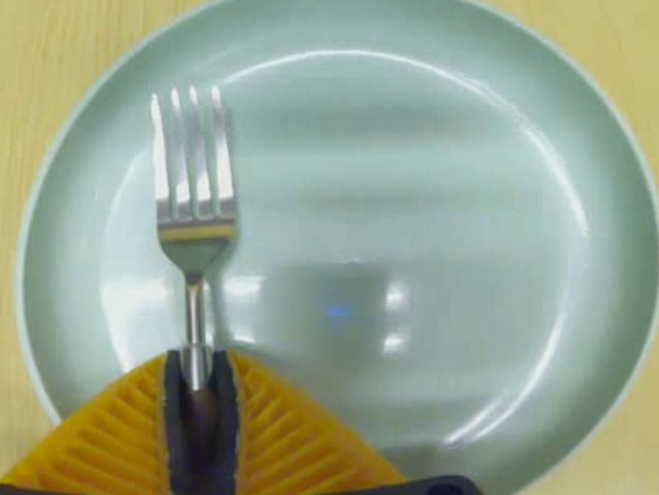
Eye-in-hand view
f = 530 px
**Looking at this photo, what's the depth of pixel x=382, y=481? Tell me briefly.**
Roughly 9.4 centimeters from the viewpoint.

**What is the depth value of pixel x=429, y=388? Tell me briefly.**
Roughly 16.9 centimeters.

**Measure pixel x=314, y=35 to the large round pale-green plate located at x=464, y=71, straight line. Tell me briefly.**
Roughly 5.7 centimeters.

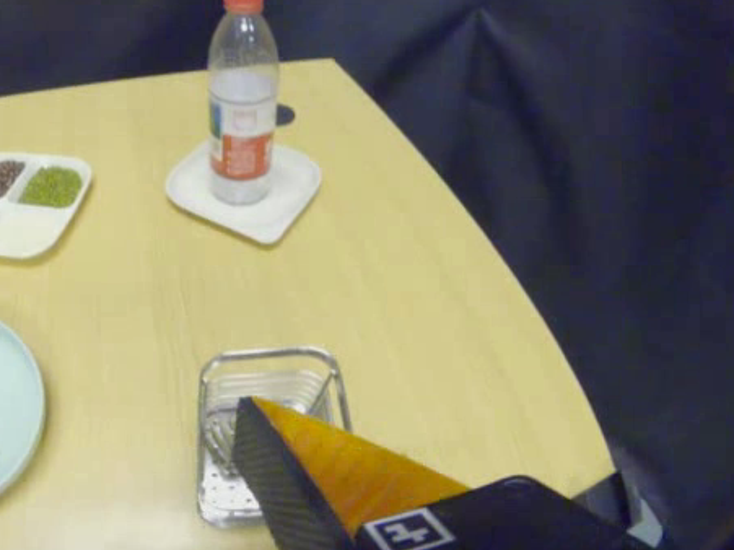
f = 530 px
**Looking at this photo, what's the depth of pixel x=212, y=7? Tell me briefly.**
Roughly 73.9 centimeters from the viewpoint.

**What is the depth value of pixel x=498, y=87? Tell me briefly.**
Roughly 95.6 centimeters.

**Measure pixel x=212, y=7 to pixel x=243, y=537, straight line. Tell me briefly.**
Roughly 84.8 centimeters.

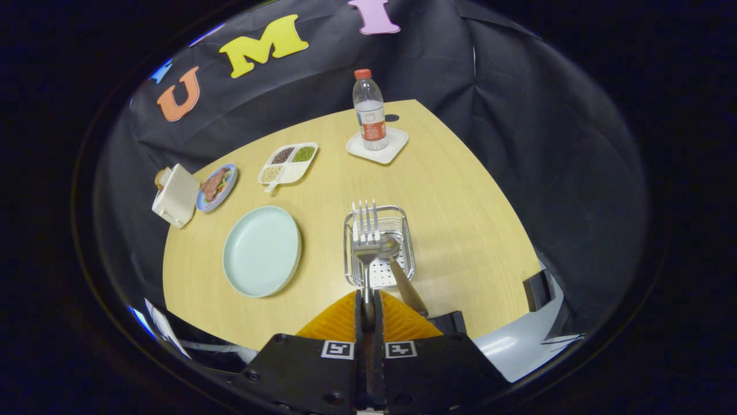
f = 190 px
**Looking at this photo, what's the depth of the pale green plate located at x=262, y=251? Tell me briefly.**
Roughly 31.8 centimeters from the viewpoint.

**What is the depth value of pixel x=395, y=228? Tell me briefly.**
Roughly 28.2 centimeters.

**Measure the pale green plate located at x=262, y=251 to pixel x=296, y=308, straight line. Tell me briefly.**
Roughly 15.1 centimeters.

